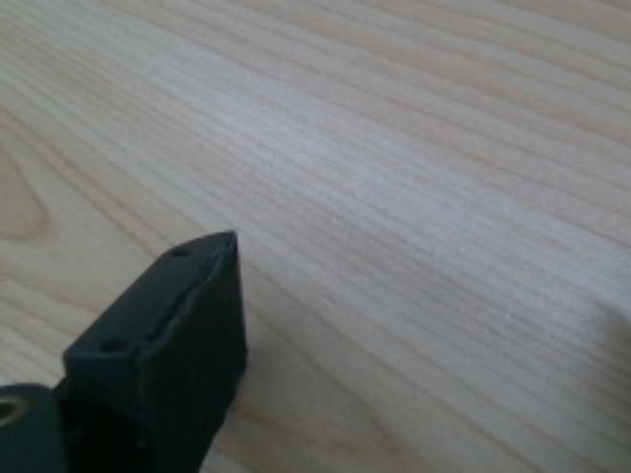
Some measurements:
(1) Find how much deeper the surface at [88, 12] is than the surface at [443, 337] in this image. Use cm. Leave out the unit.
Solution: 5.2
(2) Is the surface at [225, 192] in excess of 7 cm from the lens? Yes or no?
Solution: yes
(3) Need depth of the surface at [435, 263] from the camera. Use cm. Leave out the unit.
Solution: 11.2
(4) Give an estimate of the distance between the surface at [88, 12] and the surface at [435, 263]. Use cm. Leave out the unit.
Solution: 11.0
